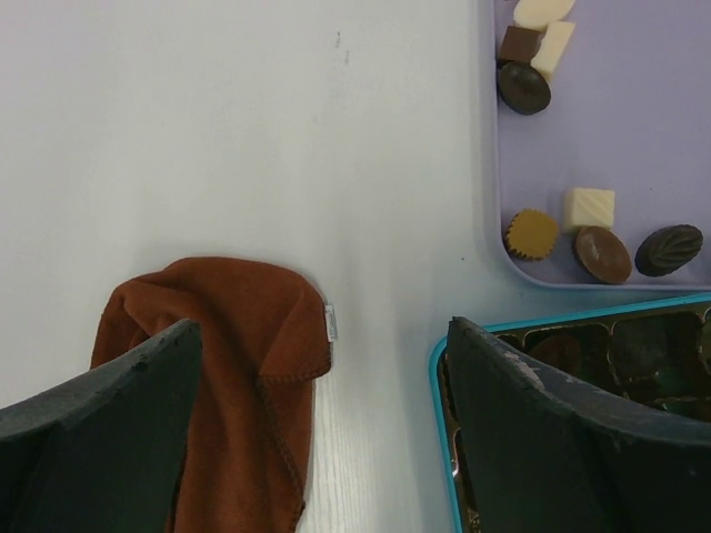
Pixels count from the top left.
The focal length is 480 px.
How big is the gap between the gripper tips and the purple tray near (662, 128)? 274 millimeters.
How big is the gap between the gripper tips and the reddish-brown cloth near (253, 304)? 173 millimeters.
